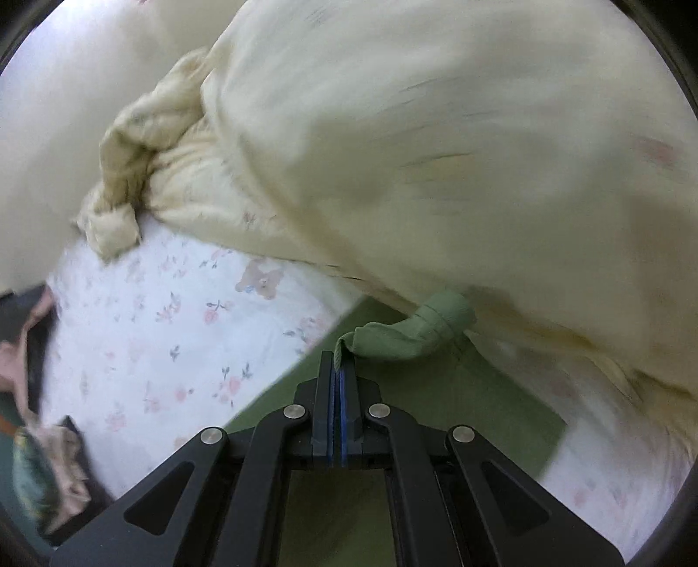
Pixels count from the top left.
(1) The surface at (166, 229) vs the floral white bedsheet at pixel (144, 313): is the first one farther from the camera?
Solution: Yes
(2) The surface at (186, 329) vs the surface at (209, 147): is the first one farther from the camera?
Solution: No
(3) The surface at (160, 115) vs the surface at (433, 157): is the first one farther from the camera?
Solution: Yes
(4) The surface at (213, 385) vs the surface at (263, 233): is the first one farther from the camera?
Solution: No
